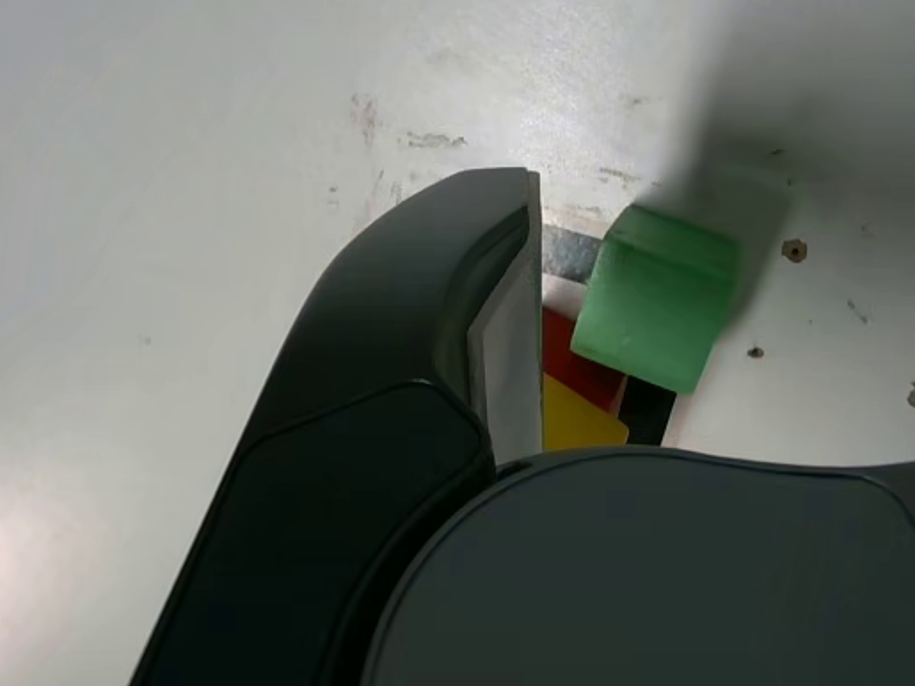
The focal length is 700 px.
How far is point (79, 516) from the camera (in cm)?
39.9
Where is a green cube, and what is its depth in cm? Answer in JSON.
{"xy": [665, 276], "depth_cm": 19.7}
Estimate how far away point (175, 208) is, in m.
0.298
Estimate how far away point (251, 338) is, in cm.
30.9
